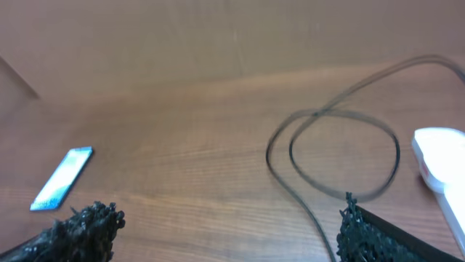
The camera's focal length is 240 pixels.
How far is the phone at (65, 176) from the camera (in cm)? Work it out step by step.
True span: about 16.1 cm
Edges: (42, 209), (86, 147)
Span in pixels = sqrt((86 - 42)^2 + (209 - 147)^2) = 76 px
Depth = focal length * true span / span in pixels = 240 * 16.1 / 76 = 50.8 cm
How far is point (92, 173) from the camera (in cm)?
52.5
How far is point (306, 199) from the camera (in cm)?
36.1
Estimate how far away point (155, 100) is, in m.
0.69
